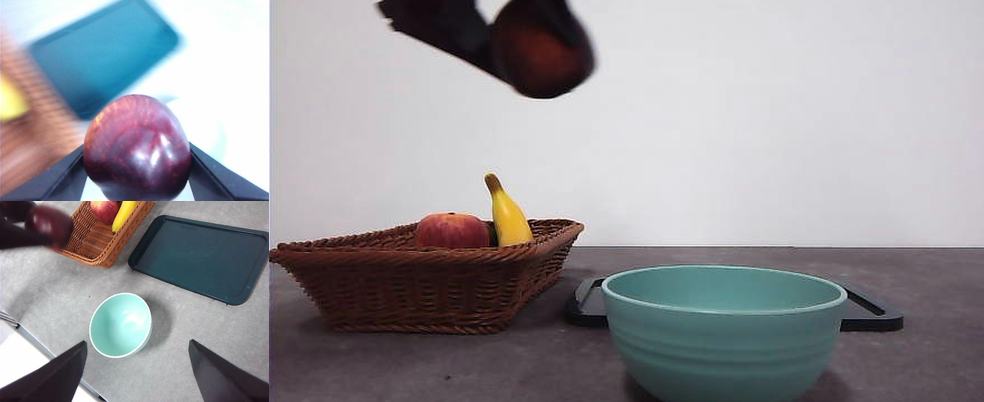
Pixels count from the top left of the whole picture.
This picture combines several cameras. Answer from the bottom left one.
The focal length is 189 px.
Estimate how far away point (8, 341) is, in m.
0.49
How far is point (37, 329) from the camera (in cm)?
47.3
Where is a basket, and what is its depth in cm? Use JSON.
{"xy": [101, 242], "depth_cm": 51.4}
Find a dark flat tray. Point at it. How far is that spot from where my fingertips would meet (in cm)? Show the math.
Where the fingertips would meet: pixel (139, 346), depth ≈ 12.3 cm
Dark flat tray: pixel (199, 258), depth ≈ 39.1 cm
Ahead = object depth - fingertip depth = 39.1 - 12.3 = 26.8 cm
Right of the fingertips ≈ 12.6 cm
Down from the fingertips ≈ -11.8 cm
Total distance = sqrt(ahead^2 + right^2 + down^2) = sqrt(26.8^2 + 12.6^2 + (-11.8)^2) = 31.9 cm
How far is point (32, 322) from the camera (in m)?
0.49
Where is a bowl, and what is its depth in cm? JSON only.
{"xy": [121, 325], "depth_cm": 38.6}
